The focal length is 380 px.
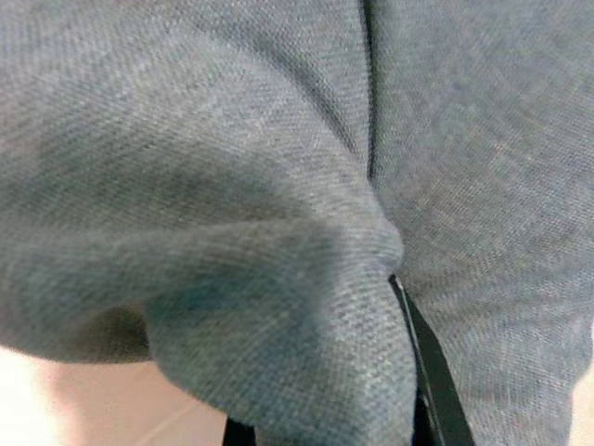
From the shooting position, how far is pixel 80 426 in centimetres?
14.6

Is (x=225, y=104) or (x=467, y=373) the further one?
(x=467, y=373)

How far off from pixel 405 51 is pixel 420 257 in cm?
4.8

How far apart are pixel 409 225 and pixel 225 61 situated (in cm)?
5.4

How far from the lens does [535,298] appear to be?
0.090 m

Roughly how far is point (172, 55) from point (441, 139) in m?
0.060

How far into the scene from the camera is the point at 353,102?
0.081m

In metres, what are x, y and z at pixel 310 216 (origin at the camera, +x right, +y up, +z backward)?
(0.002, 0.001, -0.060)

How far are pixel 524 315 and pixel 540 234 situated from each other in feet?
0.065

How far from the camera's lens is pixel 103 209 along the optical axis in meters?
0.061

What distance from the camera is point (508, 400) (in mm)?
87

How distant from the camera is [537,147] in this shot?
0.085 m

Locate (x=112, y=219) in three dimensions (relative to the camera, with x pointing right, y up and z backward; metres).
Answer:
(-0.031, 0.000, -0.062)

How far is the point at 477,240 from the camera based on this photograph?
8.8 cm

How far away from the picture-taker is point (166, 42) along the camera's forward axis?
6.3 cm

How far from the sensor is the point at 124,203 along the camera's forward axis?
61mm

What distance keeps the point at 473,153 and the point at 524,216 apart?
1.9 cm

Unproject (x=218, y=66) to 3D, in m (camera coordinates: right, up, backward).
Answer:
(-0.014, 0.026, -0.064)

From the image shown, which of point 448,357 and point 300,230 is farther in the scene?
point 448,357

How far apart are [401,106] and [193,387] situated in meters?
0.071
